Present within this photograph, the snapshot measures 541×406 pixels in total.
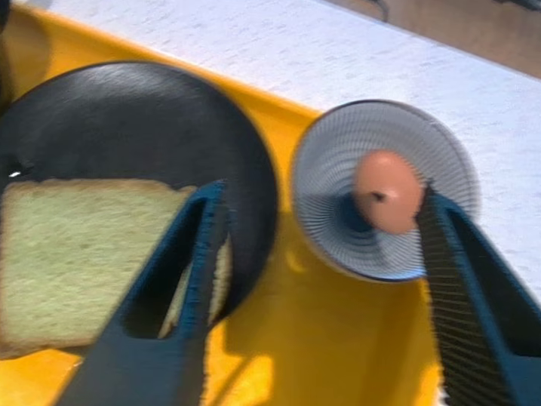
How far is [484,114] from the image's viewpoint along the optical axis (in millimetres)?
386

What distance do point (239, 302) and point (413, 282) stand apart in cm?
11.6

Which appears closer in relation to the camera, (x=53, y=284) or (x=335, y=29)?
(x=53, y=284)

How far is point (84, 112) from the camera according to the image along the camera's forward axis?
1.108ft

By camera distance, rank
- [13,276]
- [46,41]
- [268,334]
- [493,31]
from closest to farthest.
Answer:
1. [13,276]
2. [268,334]
3. [46,41]
4. [493,31]

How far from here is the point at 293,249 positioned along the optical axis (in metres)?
0.34

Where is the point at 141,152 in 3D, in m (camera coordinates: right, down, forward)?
(-0.088, -0.034, 0.337)

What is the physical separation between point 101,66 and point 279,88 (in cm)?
12.7

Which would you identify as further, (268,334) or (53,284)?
(268,334)

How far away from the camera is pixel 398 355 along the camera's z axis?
0.995 feet

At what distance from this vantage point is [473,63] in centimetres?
40.0

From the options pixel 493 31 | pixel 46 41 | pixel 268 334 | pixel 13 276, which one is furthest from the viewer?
pixel 493 31

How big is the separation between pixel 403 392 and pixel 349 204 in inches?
4.94

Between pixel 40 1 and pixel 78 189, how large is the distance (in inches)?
6.41

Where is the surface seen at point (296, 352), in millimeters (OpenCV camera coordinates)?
(17, 99, 320)

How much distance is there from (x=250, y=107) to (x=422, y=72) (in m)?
0.14

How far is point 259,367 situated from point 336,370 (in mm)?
51

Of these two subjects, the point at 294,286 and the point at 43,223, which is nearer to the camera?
the point at 43,223

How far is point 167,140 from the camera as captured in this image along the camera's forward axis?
0.34m

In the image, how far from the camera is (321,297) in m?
0.33

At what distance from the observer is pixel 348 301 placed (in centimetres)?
33.4

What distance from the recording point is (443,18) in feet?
4.91

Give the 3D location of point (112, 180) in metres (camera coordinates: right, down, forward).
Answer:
(-0.101, -0.014, 0.315)
